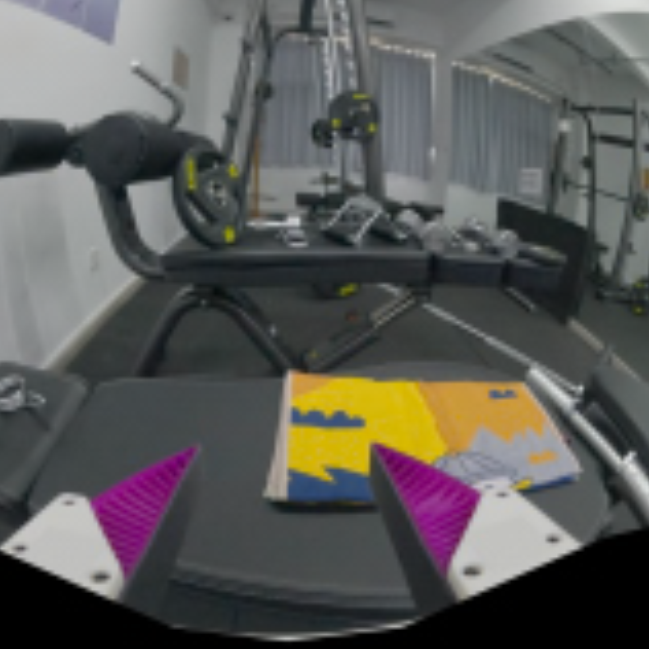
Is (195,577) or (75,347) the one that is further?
(75,347)

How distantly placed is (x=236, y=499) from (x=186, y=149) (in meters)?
0.742

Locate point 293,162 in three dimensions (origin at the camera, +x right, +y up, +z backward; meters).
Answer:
(-0.361, 2.090, -4.300)

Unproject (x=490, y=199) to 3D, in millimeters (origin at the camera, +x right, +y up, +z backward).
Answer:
(2548, 1844, -4767)

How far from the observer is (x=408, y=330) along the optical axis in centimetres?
191.0

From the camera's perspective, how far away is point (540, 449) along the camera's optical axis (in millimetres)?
362

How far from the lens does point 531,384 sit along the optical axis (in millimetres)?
592

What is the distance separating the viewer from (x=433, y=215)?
2.855 m

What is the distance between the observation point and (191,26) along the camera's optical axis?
2.146 m

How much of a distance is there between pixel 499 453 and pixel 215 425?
328 mm

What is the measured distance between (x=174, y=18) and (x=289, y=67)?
7.380ft

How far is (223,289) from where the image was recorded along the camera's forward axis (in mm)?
951

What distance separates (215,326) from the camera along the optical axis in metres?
1.735

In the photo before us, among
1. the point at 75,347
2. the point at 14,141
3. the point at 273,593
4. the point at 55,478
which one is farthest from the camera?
the point at 75,347

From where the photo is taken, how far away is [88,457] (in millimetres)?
302

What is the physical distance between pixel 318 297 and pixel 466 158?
3.813m

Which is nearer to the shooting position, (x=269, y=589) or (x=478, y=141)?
(x=269, y=589)

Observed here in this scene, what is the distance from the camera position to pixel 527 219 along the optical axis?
101.89 inches

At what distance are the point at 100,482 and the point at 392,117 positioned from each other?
503.7cm

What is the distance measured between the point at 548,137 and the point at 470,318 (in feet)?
15.157

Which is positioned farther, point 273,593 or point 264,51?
point 264,51

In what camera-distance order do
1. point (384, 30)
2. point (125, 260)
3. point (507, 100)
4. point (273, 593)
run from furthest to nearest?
point (507, 100) → point (384, 30) → point (125, 260) → point (273, 593)

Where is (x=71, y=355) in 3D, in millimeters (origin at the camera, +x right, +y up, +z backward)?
(-1111, -146, -1306)
